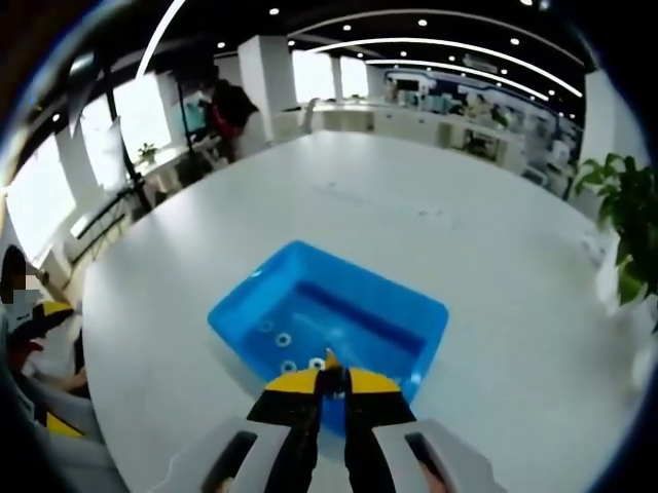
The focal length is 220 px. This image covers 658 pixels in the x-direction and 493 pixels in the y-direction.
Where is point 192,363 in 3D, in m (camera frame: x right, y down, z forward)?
(-0.150, 0.110, 0.183)

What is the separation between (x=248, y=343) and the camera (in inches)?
7.76

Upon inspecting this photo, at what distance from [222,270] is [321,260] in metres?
0.16

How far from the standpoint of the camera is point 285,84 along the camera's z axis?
2.82 m

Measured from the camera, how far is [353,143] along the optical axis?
733 mm

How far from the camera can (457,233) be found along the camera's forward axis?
30.9 centimetres

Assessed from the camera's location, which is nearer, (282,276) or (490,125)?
(282,276)

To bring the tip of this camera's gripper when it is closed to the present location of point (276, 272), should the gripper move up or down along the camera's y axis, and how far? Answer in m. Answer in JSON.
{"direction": "up", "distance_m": 0.050}

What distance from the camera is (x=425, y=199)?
38.9 cm

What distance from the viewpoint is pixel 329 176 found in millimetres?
492

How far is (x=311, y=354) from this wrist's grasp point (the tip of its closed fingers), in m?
0.07

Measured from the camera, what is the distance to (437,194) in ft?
1.33

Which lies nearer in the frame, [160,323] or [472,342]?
[472,342]

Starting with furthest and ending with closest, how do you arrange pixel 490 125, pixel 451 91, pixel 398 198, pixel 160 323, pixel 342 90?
1. pixel 342 90
2. pixel 451 91
3. pixel 490 125
4. pixel 398 198
5. pixel 160 323

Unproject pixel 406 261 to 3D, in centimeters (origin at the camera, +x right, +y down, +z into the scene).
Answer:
(9.8, 0.0, 27.3)

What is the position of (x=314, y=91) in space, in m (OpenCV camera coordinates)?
(-0.388, -3.819, 3.822)

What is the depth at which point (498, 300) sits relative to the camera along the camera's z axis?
0.21 m

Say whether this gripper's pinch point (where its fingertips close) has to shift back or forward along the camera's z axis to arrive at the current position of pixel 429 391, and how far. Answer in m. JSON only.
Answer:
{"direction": "forward", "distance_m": 0.030}

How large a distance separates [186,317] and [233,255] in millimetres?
119

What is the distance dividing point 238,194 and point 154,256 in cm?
24.1

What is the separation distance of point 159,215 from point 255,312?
515 mm

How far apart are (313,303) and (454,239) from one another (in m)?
0.24

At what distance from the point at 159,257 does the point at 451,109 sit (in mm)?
5127

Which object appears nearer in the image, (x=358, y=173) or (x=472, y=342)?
(x=472, y=342)

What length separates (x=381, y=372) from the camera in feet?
0.57

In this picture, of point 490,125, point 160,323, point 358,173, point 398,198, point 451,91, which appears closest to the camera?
point 160,323

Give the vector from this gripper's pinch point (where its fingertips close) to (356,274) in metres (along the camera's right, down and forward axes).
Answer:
(0.019, -0.049, 0.076)
